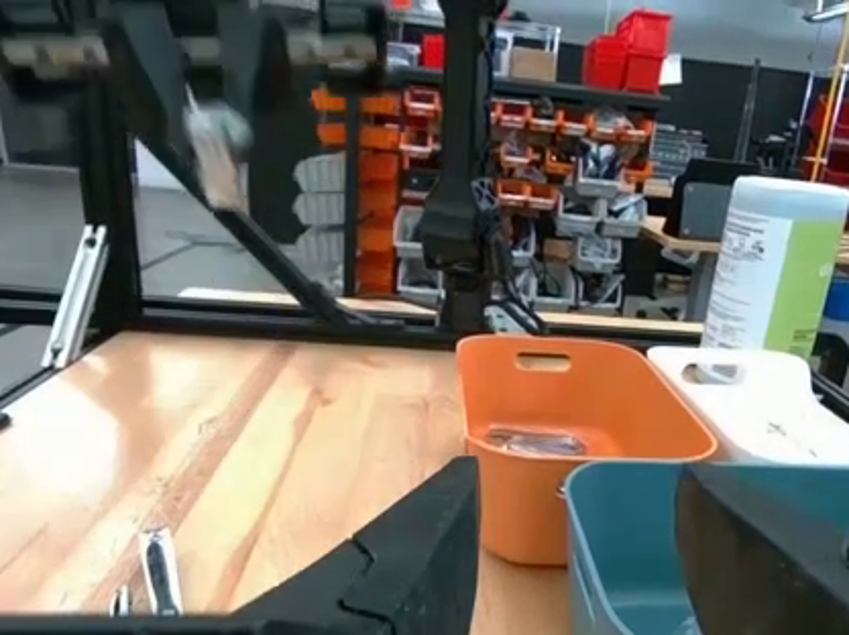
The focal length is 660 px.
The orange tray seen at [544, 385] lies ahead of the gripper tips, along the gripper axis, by 0.40 metres.
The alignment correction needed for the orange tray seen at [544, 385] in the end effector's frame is 0.02 metres to the right and 0.15 metres down.
